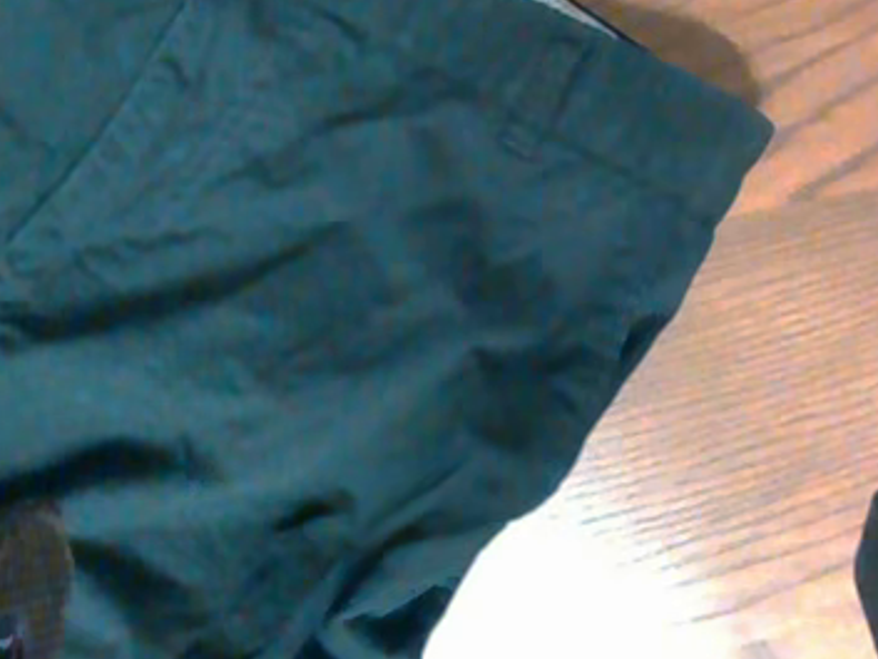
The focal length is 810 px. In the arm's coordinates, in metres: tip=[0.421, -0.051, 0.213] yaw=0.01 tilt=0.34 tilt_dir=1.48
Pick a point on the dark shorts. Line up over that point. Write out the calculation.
Dark shorts: at (190, 222)
Spot straight below the gripper: (439, 307)
Error right in the picture ~ -0.096 m
Error up in the picture ~ 0.033 m
Picture right, in the arm's axes = (cos(yaw), sin(yaw)) = (cos(0.01), sin(0.01)) = (1.000, 0.010)
Picture up, in the arm's axes = (-sin(yaw), cos(yaw)) = (-0.010, 1.000)
Move = error right * picture right + error up * picture up = -0.096 * (1.000, 0.010) + 0.033 * (-0.010, 1.000) = (-0.096, 0.032) m
Target = tip + move = (0.421, -0.051) + (-0.096, 0.032) = (0.325, -0.019) m
Length of the move = sqrt((-0.096)**2 + 0.032**2) = 0.101 m
Already lined up (within 0.02 m)? 0.101 >= 0.02, so no
